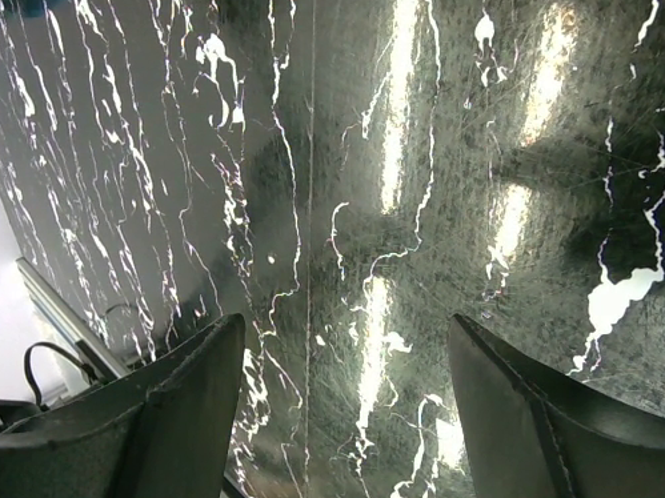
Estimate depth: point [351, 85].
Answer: 0.187 metres from the camera.
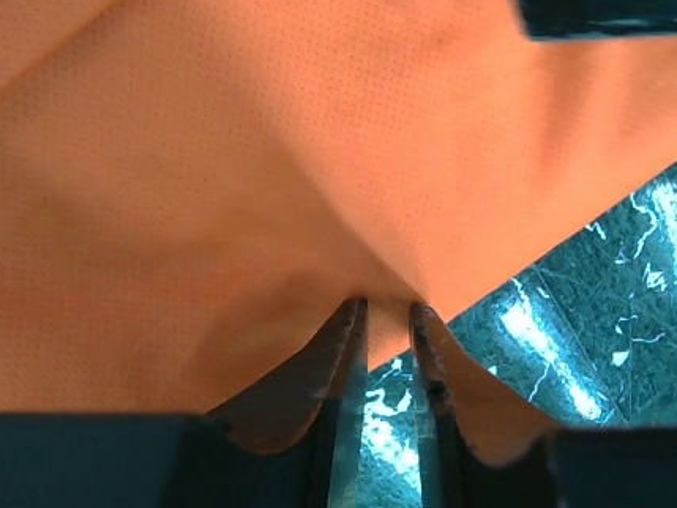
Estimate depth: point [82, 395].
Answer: 0.133 metres from the camera.
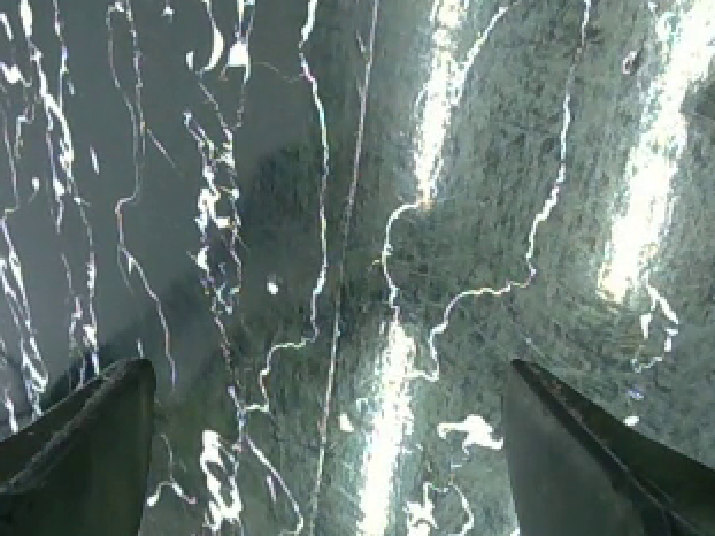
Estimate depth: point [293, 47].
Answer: 0.242 metres from the camera.
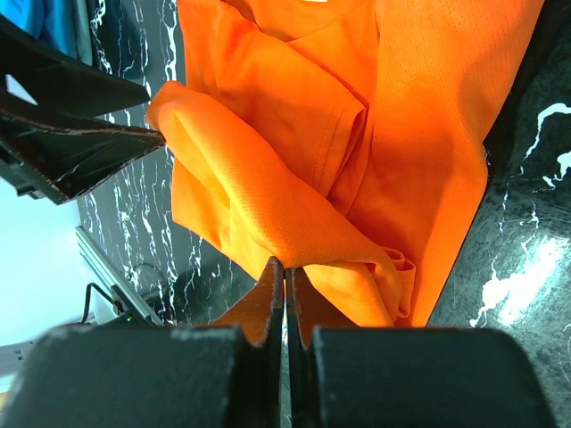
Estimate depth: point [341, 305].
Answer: 0.185 metres from the camera.
